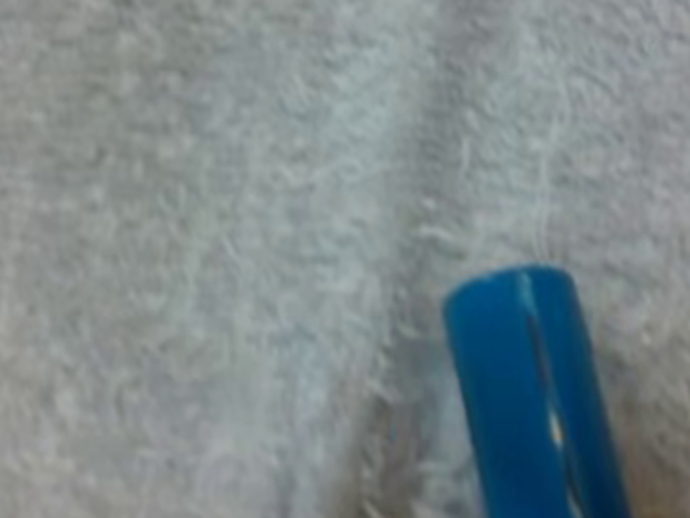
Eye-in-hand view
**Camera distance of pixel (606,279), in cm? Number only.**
16.0

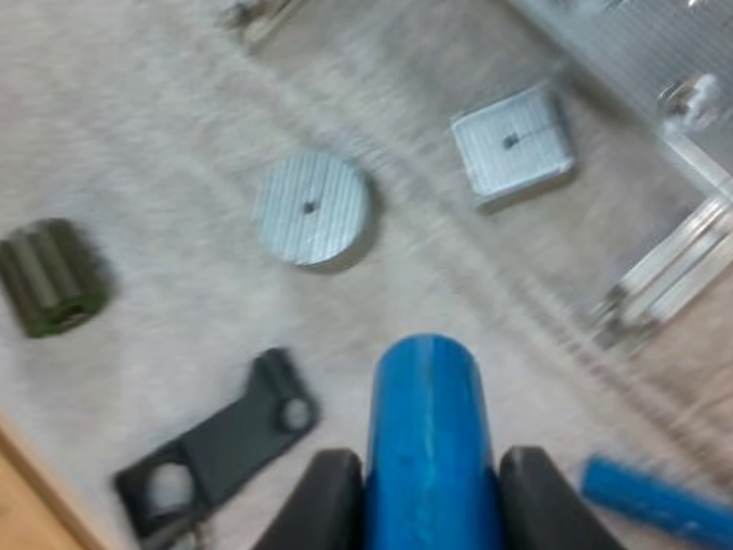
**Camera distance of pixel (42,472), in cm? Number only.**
41.3

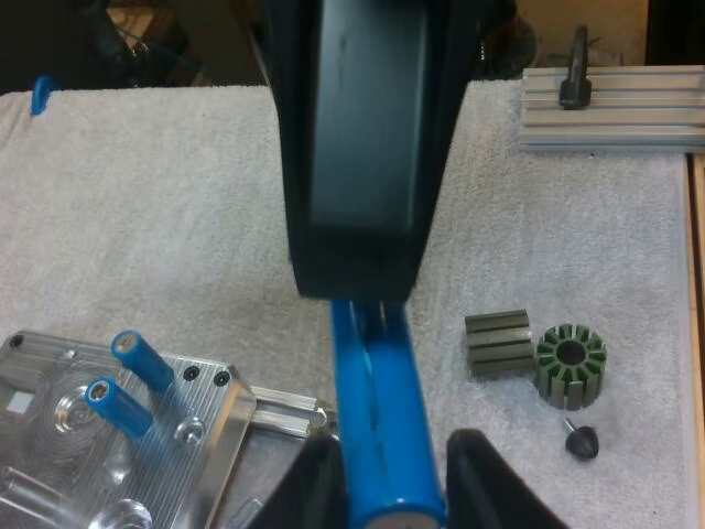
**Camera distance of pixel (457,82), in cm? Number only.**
13.6

